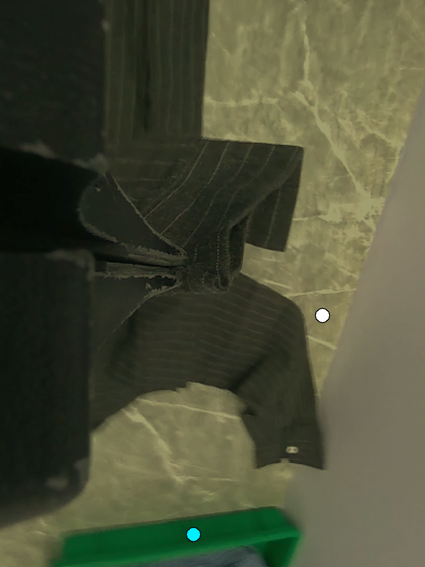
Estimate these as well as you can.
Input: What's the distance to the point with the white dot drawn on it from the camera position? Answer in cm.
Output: Estimated at 57.0cm.
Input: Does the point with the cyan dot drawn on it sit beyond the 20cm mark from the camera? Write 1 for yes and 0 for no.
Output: 1
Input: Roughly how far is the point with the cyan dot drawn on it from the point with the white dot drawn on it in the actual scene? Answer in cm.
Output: My estimate is 37.5cm.
